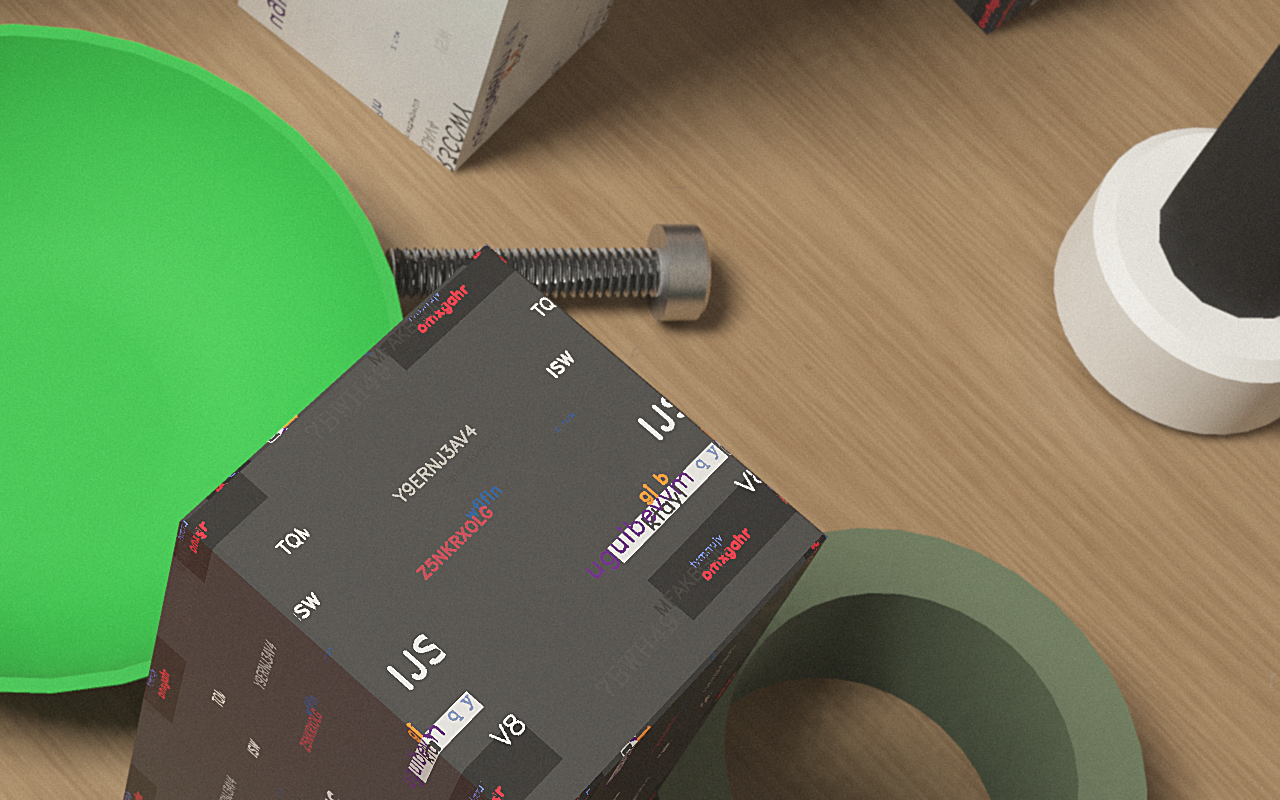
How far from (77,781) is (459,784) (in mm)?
208

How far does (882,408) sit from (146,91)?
0.615ft

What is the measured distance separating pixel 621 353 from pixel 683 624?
252 millimetres

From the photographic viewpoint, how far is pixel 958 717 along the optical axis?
0.645 metres

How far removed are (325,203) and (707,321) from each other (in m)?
0.104

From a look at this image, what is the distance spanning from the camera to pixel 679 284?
2.195 ft

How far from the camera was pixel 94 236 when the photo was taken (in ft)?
2.145

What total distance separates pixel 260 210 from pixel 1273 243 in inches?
8.99

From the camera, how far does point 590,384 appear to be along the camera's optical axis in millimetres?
448

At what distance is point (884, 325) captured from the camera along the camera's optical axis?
2.297 ft

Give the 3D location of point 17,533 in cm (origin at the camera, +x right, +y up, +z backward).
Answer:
(-13.4, -2.9, -62.1)

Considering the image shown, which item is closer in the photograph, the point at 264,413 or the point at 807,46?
the point at 264,413

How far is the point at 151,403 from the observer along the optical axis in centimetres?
64.2

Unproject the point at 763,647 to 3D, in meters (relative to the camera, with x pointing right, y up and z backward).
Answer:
(0.026, -0.052, -0.609)

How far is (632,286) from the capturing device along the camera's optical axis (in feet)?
2.209

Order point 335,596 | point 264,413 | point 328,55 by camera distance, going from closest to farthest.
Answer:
point 335,596 < point 264,413 < point 328,55

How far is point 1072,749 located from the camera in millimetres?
605

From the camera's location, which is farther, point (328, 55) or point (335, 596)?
point (328, 55)

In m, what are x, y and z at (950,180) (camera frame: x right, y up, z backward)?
(0.078, 0.055, -0.725)

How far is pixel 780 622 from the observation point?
1.976 ft

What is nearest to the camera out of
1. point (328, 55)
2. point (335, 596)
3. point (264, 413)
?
point (335, 596)

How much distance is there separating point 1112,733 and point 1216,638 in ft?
0.270

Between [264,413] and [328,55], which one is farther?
[328,55]
